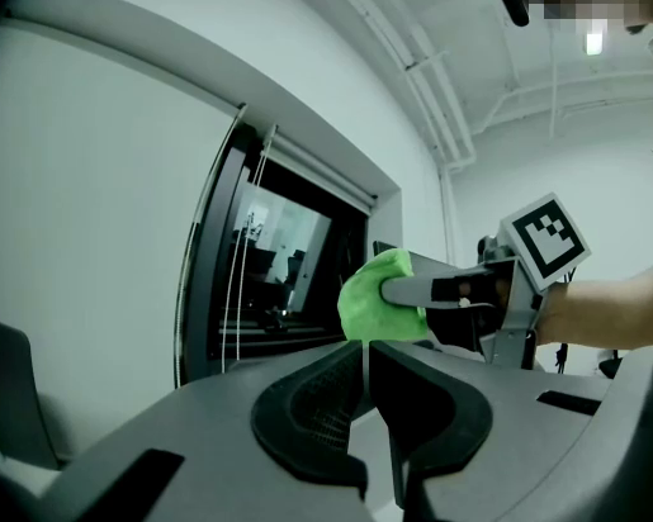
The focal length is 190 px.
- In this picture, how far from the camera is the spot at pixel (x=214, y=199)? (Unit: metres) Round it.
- I'd estimate 0.59 m.
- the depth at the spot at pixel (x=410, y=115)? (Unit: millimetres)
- Around 1422 mm.
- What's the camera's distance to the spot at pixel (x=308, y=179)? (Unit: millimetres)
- 819 mm or so.
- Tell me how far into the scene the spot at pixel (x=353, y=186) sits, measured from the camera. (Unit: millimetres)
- Estimated at 989 mm.
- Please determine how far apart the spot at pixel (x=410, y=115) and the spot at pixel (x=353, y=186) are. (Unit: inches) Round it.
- The distance is about 49 in.
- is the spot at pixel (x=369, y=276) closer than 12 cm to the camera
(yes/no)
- No
